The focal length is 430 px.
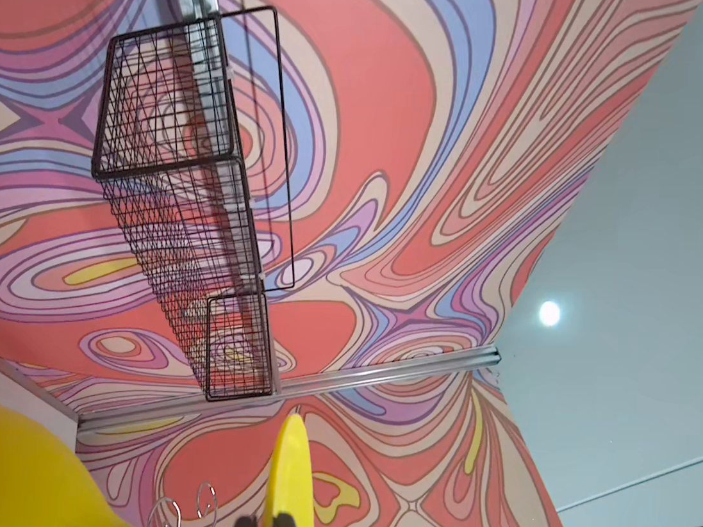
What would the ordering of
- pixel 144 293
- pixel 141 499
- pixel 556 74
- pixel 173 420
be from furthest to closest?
pixel 173 420
pixel 141 499
pixel 144 293
pixel 556 74

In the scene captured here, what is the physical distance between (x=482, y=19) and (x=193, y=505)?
2.898 ft

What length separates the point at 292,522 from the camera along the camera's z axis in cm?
8.5

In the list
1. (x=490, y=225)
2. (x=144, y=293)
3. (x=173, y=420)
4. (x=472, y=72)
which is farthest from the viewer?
(x=173, y=420)

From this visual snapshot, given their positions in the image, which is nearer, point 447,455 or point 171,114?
point 171,114

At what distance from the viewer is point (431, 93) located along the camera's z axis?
0.519 m

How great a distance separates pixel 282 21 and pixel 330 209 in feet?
0.819

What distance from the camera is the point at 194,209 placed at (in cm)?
52.3

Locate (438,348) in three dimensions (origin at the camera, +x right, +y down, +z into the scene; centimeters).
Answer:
(18.3, 18.0, 101.8)

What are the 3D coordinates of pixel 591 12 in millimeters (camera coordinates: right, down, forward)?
(224, -227, 508)

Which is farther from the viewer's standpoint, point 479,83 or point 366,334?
point 366,334

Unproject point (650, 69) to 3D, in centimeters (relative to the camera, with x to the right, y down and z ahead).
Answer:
(32.2, -20.0, 59.2)

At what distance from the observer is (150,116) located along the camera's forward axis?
42.2cm

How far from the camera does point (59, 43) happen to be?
1.125ft

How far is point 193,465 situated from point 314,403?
0.982 feet

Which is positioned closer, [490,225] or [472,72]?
[472,72]

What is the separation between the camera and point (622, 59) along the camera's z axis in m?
0.569

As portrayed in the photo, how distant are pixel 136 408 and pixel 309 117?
756 mm

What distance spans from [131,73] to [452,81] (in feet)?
1.100

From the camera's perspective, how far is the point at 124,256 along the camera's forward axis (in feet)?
1.816

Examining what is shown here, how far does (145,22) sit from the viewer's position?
1.177 ft

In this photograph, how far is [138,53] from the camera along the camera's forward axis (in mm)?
371

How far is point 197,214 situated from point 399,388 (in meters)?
0.645
